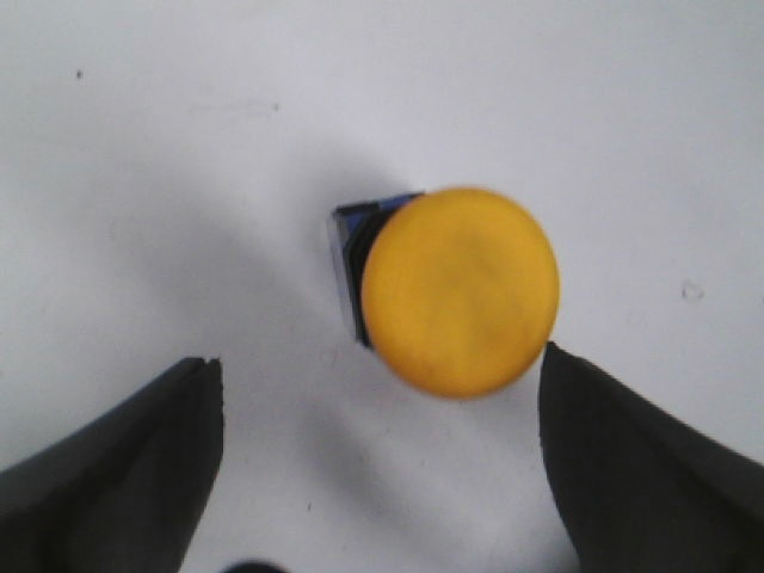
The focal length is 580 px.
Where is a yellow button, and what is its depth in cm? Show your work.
Pixel: (460, 291)
Edges: (433, 192), (466, 397)
Apparent size = sqrt((466 - 433)**2 + (397 - 192)**2) = 208 px
Actual size ~ 3.9 cm
Depth = focal length * actual size / apparent size = 580 * 3.9 / 208 = 10.9 cm
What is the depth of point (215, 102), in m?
0.166
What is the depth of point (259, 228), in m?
0.171
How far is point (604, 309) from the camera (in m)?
0.198
